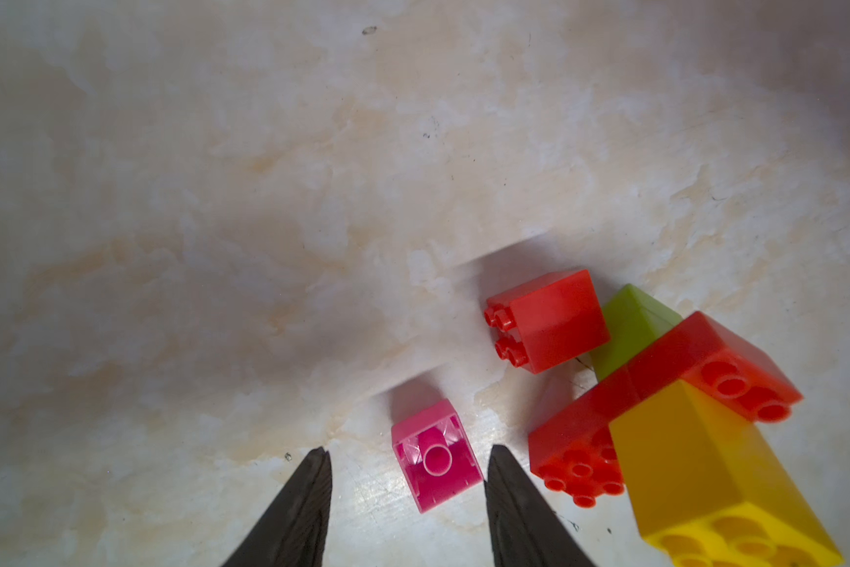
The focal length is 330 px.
The pink brick at (x=435, y=462) lies to the gripper's right.
To aim the arm at the loose red brick at (x=548, y=318), jog it 6.3 cm to the right and 1.0 cm up.
The forward distance from the fingertips along the gripper's pointing direction to the loose red brick at (x=548, y=318) is 6.0 cm.
Ignoring sideways offset, the pink brick at (x=435, y=462) is ahead of the fingertips along the gripper's axis by 3.7 cm.
